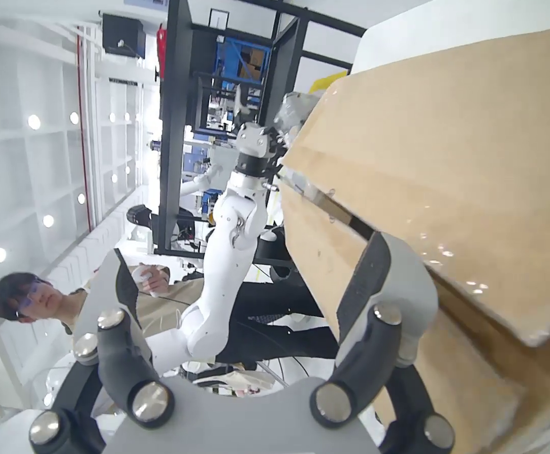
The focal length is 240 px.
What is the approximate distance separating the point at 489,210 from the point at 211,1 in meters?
4.233

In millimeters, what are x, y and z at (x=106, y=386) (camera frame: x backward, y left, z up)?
(-59, 44, -42)

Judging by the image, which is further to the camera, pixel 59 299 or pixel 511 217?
pixel 59 299

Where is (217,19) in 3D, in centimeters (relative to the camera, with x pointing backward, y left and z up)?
(-290.5, 73.1, 263.6)

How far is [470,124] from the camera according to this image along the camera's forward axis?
120 millimetres

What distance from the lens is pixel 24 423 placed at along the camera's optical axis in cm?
30.7

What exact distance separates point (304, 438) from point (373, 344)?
30mm

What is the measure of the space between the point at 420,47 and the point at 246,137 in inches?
12.53

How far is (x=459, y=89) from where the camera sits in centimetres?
13.3

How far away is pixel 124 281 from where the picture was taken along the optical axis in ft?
0.300

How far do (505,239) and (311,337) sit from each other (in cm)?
91.9

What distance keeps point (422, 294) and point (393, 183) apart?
0.238 feet

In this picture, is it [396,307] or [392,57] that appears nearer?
[396,307]

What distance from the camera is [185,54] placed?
755 mm

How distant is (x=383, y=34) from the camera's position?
18.66 inches

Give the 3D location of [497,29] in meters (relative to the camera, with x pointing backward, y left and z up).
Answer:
(-0.266, -0.258, 0.225)

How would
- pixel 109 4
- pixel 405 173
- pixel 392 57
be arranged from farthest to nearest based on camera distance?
pixel 109 4, pixel 392 57, pixel 405 173

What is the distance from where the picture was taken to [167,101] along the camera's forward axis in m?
0.668

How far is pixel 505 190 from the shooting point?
0.337ft

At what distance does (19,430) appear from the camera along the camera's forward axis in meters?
0.292

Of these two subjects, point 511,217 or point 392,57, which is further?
point 392,57

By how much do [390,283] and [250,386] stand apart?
4.839 feet

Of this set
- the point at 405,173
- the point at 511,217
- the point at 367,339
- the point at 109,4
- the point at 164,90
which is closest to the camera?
the point at 367,339
